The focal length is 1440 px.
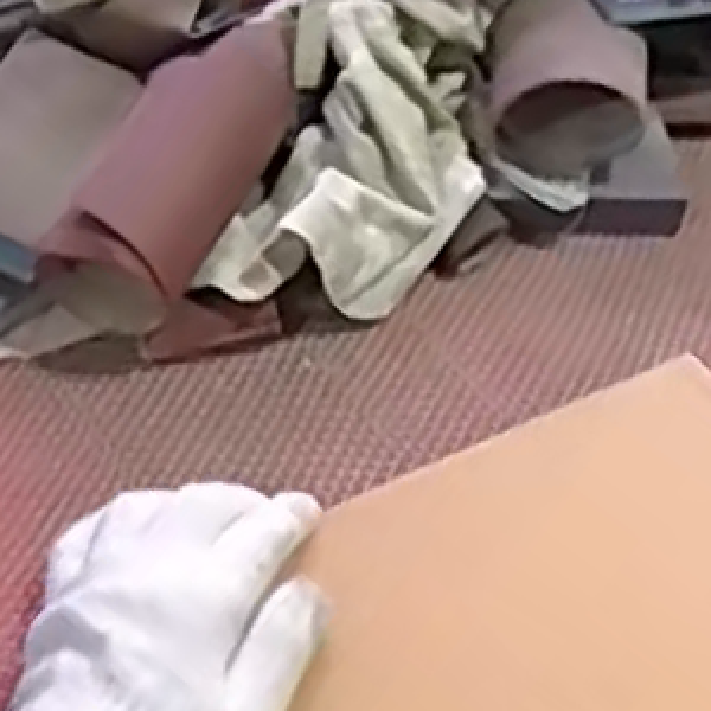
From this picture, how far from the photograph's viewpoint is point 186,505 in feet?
1.754

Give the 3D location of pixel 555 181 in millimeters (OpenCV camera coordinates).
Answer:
(93, -82, 687)

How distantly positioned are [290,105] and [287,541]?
8.64 inches

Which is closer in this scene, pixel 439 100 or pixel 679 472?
pixel 679 472

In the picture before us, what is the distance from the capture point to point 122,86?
2.119 feet

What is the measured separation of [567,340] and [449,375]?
58 millimetres

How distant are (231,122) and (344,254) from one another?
7.9 centimetres

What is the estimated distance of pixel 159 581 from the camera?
0.499 meters

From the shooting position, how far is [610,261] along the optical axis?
2.283 ft

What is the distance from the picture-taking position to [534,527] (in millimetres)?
582

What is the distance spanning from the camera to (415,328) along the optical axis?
66.3cm

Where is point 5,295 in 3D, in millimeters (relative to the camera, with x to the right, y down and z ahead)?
(-155, -26, 630)

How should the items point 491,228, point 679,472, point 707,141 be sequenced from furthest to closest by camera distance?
point 707,141 > point 491,228 > point 679,472

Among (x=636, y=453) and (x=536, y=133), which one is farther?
(x=536, y=133)

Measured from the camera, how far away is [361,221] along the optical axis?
639 mm

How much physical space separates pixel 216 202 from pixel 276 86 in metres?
0.062

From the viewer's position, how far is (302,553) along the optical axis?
0.551 m

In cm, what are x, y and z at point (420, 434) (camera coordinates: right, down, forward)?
(2.7, 3.3, 64.0)

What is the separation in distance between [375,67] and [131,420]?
0.195m

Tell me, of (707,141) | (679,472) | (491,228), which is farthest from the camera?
(707,141)

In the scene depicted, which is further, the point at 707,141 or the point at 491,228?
the point at 707,141

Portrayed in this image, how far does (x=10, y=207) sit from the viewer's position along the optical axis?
61.2 centimetres

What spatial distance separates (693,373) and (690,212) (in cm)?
11.6
